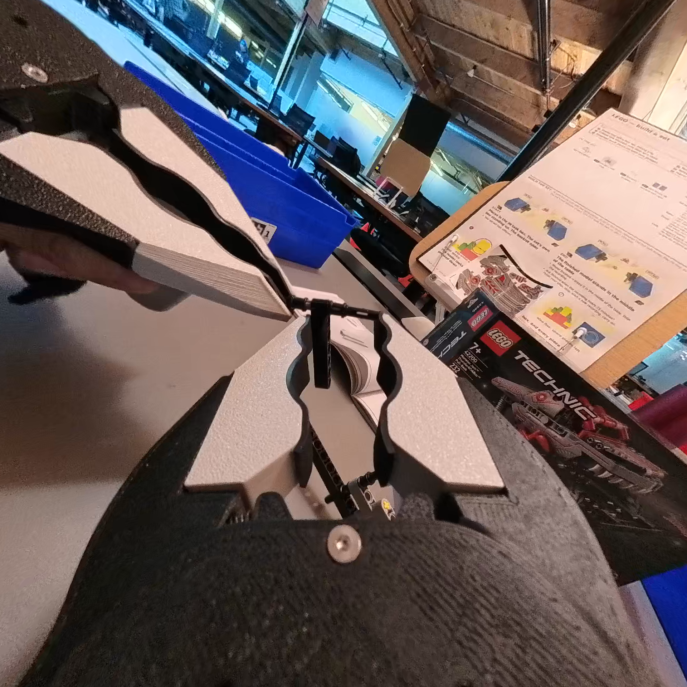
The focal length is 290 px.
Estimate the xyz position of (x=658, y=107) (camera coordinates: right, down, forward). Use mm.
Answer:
(3094, -2318, 2827)

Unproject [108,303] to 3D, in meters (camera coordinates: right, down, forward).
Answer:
(-0.168, -0.028, 0.206)

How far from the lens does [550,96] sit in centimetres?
432.3

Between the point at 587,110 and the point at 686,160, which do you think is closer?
the point at 686,160

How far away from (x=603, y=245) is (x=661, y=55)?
3.701 m

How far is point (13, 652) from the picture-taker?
0.297 ft

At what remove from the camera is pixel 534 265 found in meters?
0.440

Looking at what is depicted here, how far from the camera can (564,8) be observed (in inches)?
128.22

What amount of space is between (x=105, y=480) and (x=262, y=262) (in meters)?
0.125

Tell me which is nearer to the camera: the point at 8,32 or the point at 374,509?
the point at 8,32

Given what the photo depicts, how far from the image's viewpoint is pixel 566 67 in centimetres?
405.2

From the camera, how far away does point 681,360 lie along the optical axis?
4597mm

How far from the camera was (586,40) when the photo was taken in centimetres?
321.9

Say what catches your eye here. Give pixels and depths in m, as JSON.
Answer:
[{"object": "flat black beam", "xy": [321, 347], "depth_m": 0.148}]

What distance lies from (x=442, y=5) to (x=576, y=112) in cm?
634.0

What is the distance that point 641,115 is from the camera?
9.867 ft

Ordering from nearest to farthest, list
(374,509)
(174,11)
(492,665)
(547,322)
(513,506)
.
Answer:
1. (492,665)
2. (513,506)
3. (374,509)
4. (547,322)
5. (174,11)

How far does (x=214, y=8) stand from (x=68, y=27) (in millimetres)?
6854
